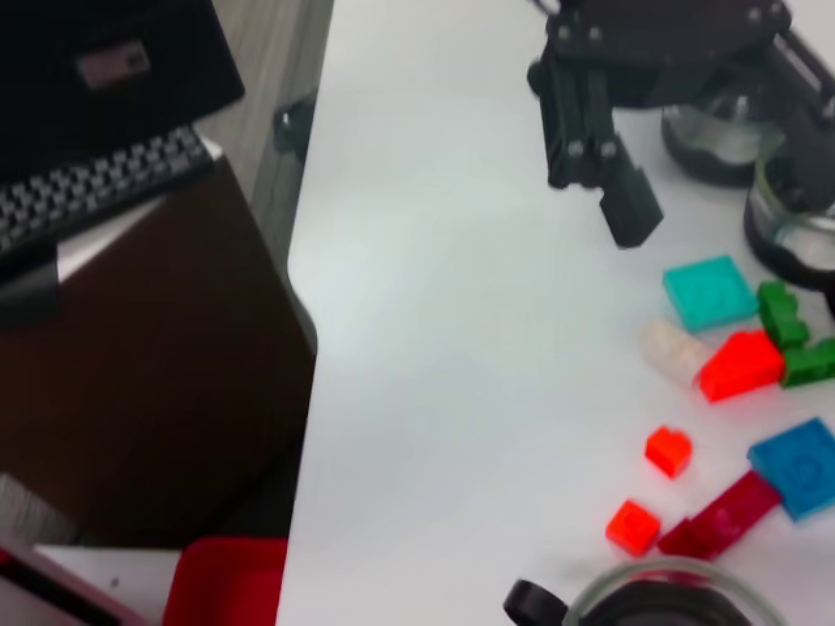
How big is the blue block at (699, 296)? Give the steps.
Actual size ≈ 3.4 cm
Edges: (672, 303), (747, 284)
Size in the image = √((747 - 672)² + (303 - 284)²) = 77 px
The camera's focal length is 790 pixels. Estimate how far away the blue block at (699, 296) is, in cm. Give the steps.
Depth = focal length × actual size / size in the image = 790 × 3.4 / 77 = 34.9 cm
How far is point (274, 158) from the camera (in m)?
1.51
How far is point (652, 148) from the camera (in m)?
0.43
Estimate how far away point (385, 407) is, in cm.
36.2
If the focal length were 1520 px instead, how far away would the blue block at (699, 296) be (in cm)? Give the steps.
Depth = focal length × actual size / size in the image = 1520 × 3.4 / 77 = 67.1 cm
